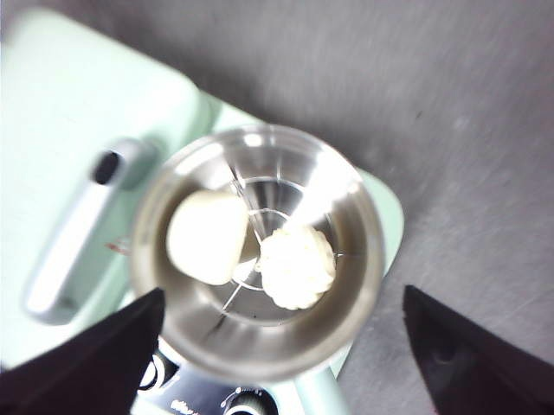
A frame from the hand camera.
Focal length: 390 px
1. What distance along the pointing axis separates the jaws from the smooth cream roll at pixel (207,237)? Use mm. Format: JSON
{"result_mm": 126}
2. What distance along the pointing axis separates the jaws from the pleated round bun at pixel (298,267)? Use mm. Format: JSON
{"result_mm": 114}
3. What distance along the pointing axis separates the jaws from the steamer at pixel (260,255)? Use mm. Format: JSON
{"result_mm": 144}
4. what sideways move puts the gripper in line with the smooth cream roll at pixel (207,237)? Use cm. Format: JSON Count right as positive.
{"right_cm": -5}
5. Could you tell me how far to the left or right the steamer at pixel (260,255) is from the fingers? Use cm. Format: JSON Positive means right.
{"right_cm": -2}
